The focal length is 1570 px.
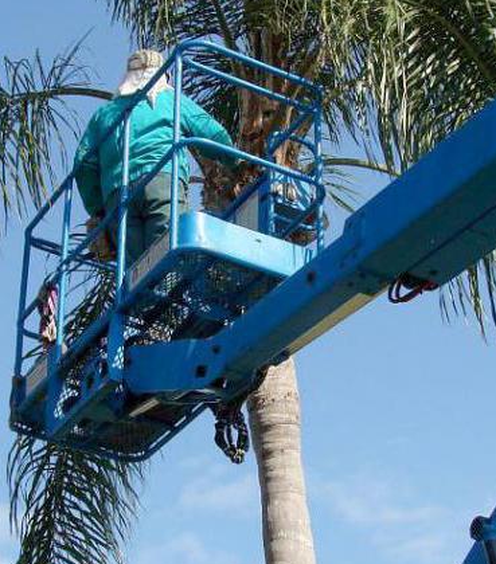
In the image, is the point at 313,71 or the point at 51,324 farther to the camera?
the point at 313,71

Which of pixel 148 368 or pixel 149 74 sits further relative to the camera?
pixel 149 74

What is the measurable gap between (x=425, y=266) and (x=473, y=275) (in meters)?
3.34

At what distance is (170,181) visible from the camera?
6827 millimetres

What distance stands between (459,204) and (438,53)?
147 inches

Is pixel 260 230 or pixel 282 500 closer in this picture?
pixel 260 230

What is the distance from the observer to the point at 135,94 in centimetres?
706

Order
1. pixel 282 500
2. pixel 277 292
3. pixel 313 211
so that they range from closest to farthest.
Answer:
pixel 277 292 → pixel 313 211 → pixel 282 500

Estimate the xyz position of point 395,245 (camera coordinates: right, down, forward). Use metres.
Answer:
(0.49, -0.12, 5.19)

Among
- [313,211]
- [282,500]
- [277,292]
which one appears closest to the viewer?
[277,292]

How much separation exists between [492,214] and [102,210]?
2802mm

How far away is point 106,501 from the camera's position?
31.7ft

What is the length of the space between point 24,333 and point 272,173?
5.63 feet

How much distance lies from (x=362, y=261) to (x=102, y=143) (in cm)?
232

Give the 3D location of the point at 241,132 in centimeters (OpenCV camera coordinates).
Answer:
(-4, -87, 915)

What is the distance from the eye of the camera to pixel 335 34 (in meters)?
8.38

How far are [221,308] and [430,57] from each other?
8.89ft

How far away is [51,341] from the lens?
23.8 ft

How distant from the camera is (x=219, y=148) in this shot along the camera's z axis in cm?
649

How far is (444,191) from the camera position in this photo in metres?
4.95

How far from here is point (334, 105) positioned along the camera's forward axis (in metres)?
9.49

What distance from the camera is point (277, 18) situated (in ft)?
29.8

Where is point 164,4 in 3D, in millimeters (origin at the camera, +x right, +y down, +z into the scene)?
(-452, -1504, 8509)
